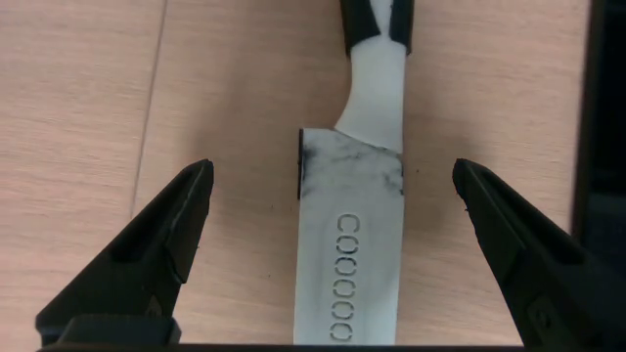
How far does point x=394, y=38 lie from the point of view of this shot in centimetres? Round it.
Point x=394, y=38 appears at a camera distance of 12 cm.
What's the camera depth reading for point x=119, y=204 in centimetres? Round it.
In camera coordinates, point x=119, y=204 has a depth of 14 cm.
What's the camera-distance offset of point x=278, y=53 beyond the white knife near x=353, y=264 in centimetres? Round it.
The extra depth of point x=278, y=53 over the white knife near x=353, y=264 is 2 cm.
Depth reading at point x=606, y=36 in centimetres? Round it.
The distance from the camera to point x=606, y=36 is 13 cm.
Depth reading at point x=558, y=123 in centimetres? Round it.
Point x=558, y=123 appears at a camera distance of 14 cm.
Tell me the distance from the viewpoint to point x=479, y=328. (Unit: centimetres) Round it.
The camera's distance to point x=479, y=328 comes out to 14 cm.
